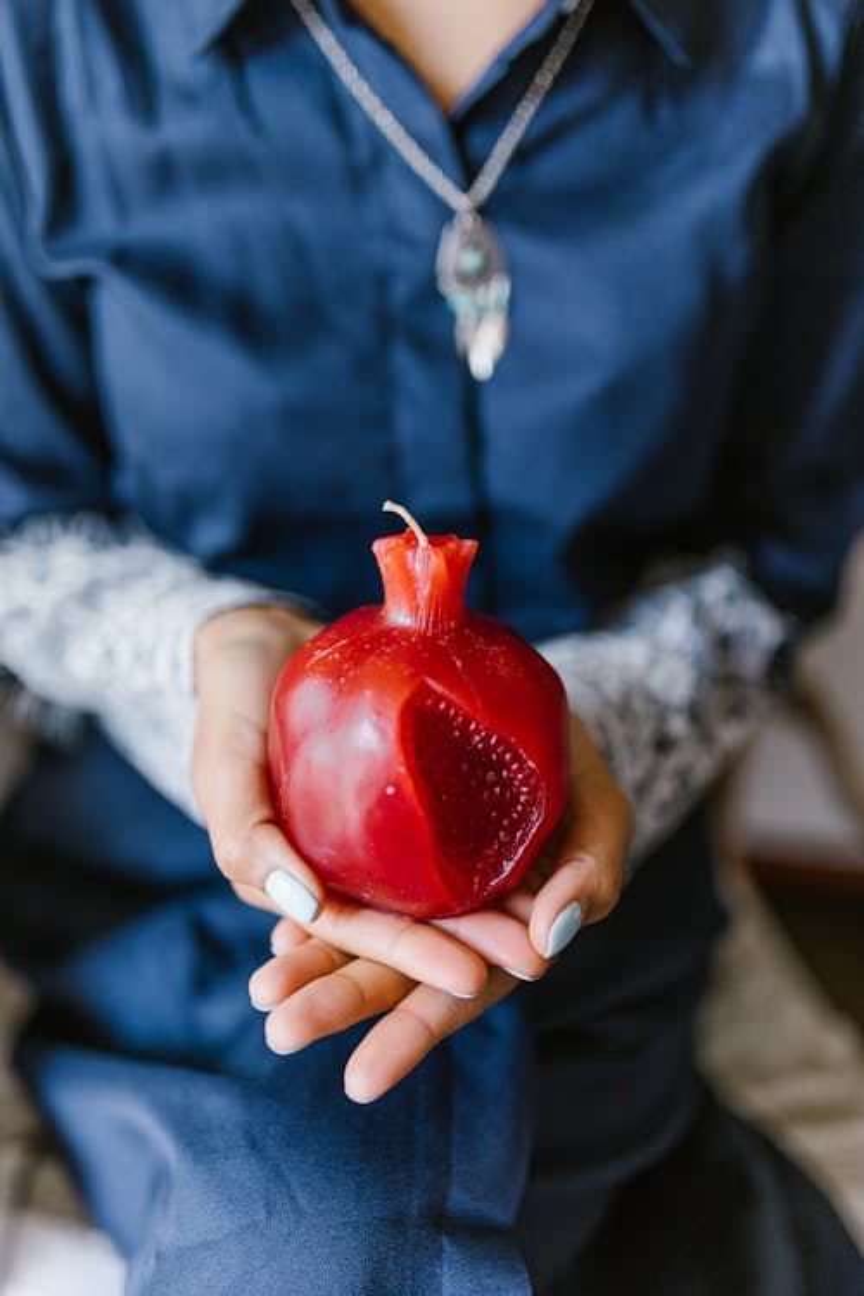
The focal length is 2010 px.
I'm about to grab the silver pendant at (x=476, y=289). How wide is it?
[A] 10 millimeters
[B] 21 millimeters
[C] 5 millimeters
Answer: [B] 21 millimeters
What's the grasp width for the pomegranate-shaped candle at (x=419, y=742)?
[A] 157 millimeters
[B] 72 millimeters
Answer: [B] 72 millimeters
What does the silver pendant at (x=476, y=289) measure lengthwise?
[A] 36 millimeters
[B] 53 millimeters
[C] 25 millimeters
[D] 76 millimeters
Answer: [B] 53 millimeters
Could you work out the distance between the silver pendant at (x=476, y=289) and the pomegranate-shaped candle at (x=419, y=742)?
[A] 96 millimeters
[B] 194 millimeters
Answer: [B] 194 millimeters
